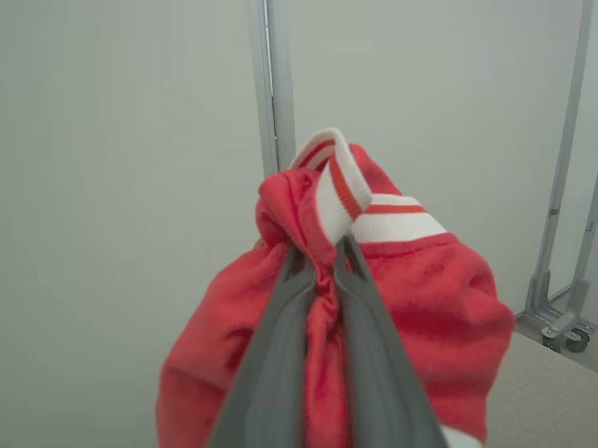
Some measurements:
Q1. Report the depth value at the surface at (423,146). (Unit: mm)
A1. About 712 mm.

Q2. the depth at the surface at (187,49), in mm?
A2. The surface at (187,49) sits about 506 mm away.

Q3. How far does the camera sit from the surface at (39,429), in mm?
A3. Roughly 593 mm.

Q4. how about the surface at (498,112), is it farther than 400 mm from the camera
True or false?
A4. true

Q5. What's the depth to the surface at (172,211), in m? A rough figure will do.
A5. Estimated at 0.57 m.

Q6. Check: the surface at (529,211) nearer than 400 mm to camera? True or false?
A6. false

